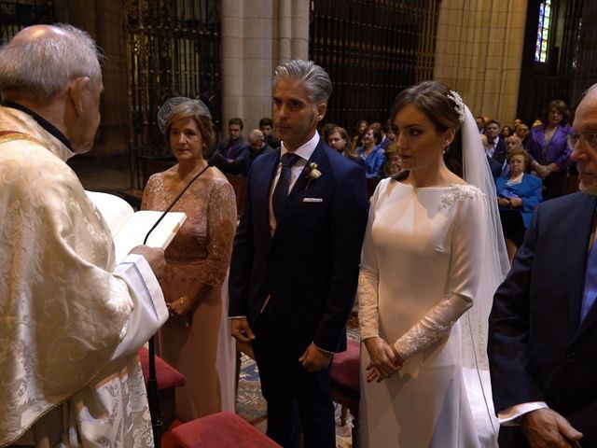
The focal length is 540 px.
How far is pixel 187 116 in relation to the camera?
2.61 m

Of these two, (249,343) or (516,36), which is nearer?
(249,343)

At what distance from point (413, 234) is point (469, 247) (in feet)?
0.64

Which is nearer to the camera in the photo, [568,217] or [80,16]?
[568,217]

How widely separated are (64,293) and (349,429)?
216 centimetres

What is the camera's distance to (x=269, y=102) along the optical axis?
850 cm

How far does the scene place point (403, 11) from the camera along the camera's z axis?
424 inches

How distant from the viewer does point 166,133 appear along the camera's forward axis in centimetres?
273

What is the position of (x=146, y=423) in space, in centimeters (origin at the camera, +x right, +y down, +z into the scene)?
(-46, 60, 163)

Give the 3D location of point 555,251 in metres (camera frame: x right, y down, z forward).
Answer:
(0.74, 0.08, 1.54)

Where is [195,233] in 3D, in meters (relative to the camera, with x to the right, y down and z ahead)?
(-0.49, 0.05, 2.54)

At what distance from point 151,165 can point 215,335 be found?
505 centimetres

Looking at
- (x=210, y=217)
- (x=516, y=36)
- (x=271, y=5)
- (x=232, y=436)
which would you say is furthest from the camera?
(x=516, y=36)

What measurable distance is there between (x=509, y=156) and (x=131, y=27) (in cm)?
547

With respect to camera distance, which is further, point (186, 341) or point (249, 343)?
point (186, 341)

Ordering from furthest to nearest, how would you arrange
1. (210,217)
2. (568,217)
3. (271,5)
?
(271,5), (210,217), (568,217)

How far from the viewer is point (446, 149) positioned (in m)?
2.07

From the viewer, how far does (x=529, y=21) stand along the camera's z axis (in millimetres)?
13141

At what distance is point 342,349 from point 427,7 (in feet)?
34.6

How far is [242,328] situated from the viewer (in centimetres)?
221

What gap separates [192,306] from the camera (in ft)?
8.62

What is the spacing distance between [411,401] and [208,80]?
25.5 ft

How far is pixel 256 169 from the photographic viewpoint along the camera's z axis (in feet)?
7.35
